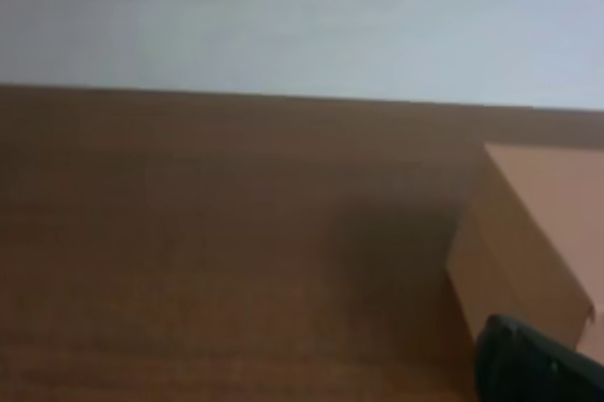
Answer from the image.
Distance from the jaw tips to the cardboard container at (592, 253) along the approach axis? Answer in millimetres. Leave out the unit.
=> 103
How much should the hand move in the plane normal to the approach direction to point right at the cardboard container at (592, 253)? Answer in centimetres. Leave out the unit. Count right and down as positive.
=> 15.1, 5.6
